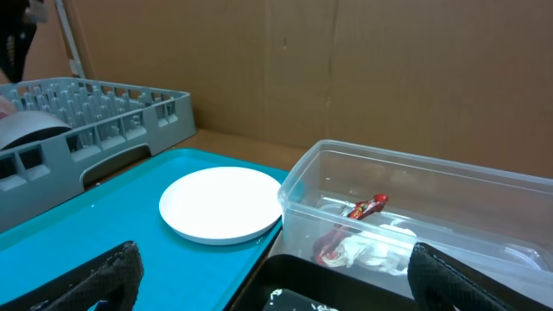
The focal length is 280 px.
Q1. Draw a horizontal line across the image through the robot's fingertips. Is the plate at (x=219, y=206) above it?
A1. yes

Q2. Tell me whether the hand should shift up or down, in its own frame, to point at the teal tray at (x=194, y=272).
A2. down

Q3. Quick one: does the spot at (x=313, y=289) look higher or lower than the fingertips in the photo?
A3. lower

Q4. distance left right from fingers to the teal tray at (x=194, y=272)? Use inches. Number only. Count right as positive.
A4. -3.6

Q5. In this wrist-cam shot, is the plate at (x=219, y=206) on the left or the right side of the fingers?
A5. left

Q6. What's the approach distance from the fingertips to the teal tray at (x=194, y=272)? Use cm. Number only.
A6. 15.9

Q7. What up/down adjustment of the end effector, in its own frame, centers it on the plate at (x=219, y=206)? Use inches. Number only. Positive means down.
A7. 6.9

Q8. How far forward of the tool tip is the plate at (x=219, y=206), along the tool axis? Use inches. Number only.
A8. 10.9

